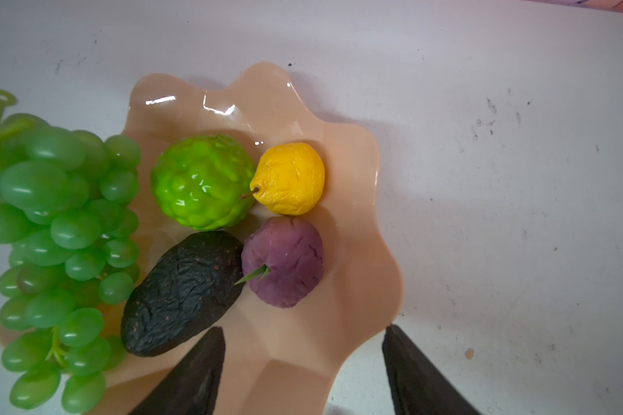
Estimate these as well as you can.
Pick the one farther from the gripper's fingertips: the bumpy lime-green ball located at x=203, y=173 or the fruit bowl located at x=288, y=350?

the bumpy lime-green ball

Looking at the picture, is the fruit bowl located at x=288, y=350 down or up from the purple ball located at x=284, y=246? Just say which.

down

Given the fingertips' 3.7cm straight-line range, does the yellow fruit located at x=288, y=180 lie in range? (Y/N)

N

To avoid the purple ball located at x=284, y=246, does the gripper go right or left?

right

